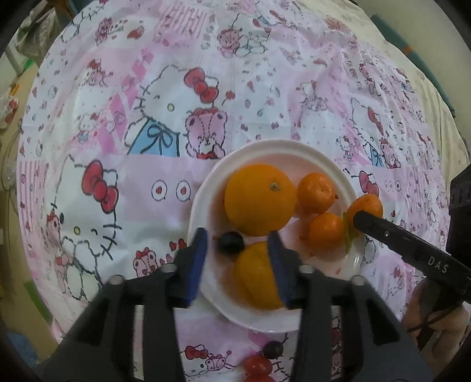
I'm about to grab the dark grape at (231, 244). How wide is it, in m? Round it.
0.02 m

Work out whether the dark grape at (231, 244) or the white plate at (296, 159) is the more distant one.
the white plate

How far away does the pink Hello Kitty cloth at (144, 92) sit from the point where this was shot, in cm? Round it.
17 cm

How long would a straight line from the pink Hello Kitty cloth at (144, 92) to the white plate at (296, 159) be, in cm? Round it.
19 cm

